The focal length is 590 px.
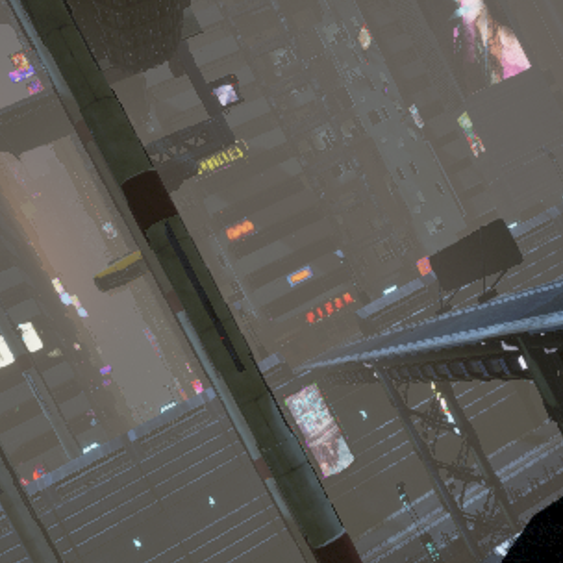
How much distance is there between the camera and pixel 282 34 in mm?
57592

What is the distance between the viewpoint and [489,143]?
59280mm

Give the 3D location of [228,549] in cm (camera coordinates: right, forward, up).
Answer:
(-353, 3845, -1825)

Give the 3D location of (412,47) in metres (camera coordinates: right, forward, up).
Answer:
(13.58, 63.61, 23.54)

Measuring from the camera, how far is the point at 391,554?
1346 inches

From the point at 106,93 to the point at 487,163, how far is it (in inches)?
2087

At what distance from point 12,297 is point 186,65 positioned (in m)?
29.7

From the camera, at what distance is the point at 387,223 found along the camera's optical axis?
5552 cm

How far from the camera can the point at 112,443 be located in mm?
39546

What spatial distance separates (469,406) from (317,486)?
33.1 meters

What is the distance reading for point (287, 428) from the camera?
12.9m

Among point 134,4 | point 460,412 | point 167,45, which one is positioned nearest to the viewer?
point 134,4

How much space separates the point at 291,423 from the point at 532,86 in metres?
43.3

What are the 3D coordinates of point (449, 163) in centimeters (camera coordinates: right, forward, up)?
(1723, 6160, 1160)

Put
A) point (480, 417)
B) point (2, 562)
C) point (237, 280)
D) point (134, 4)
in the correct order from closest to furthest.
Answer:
point (134, 4)
point (2, 562)
point (480, 417)
point (237, 280)

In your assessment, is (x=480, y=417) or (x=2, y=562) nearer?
(x=2, y=562)

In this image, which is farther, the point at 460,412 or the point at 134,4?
the point at 460,412

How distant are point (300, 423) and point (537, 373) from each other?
87.8 feet

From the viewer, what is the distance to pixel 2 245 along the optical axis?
5141 cm

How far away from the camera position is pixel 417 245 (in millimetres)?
58918

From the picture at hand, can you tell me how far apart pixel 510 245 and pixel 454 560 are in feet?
56.5

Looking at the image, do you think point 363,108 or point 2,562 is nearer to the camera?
point 2,562

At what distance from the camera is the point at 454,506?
27672 millimetres
